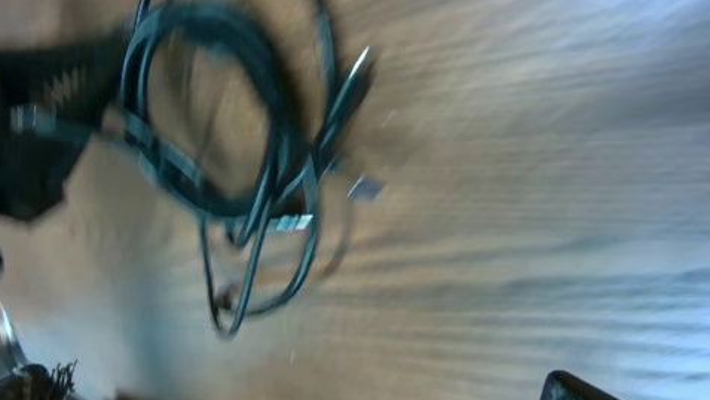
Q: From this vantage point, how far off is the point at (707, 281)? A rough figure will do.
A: ~6 inches.
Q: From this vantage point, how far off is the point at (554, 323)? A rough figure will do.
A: ~7 inches.
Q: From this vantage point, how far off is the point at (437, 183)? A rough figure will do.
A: ~7 inches.
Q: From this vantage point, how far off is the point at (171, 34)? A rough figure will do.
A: ~10 inches.
